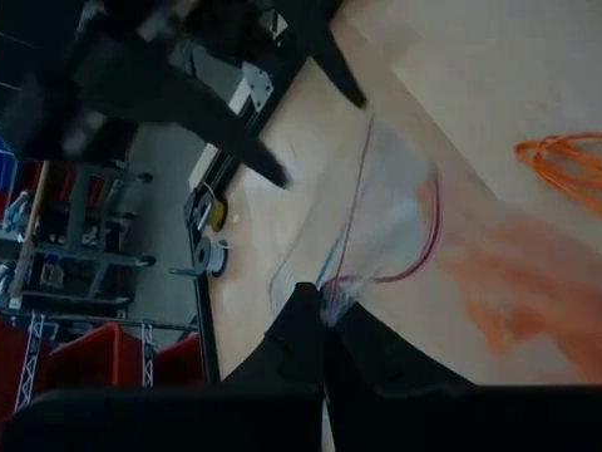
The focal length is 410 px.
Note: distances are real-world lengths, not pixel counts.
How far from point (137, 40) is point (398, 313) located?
307mm

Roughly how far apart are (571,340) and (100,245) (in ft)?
12.66

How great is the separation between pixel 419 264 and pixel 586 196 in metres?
0.14

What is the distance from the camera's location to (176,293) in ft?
9.29

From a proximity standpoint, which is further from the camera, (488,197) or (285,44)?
(285,44)

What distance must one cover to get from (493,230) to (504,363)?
0.10 m

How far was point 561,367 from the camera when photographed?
259 millimetres

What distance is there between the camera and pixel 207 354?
2.097 feet

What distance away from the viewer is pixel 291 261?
0.53 metres

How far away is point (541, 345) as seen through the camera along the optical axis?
0.27 metres

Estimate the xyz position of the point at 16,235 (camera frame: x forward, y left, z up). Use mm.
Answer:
(3509, 2535, -84)

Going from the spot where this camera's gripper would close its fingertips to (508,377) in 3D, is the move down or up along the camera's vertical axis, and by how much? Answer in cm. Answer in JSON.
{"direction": "down", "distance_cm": 8.5}

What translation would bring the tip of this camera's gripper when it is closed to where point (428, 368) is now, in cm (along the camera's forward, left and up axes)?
(-4.6, -1.3, -0.2)

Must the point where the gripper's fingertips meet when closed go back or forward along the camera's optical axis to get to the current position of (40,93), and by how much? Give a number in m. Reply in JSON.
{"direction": "forward", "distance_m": 0.044}

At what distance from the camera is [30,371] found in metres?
1.07

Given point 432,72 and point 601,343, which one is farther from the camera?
point 432,72

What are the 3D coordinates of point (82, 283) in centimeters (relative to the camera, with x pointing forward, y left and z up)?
(357.6, 197.4, -51.5)

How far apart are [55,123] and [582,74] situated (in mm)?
329

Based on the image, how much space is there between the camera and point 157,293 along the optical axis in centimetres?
315.2

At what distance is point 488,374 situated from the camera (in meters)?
0.29

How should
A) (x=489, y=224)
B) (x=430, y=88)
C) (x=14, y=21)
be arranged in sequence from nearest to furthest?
(x=489, y=224) → (x=430, y=88) → (x=14, y=21)

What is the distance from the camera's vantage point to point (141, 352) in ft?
4.29

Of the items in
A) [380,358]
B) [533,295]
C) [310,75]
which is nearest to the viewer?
[380,358]

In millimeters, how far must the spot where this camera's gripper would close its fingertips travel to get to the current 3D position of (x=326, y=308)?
21

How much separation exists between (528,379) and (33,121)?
31.7 centimetres

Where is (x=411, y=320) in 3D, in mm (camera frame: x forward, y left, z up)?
(358, -97, -83)
